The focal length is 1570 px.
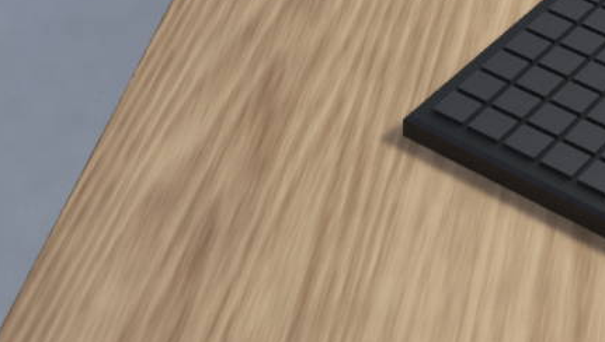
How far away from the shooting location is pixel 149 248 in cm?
66.5

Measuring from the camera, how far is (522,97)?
0.71 meters

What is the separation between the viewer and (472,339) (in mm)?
623

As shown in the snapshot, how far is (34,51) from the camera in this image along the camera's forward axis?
5.855ft

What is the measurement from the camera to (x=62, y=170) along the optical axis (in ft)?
5.37

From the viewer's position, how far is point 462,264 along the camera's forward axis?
2.145ft
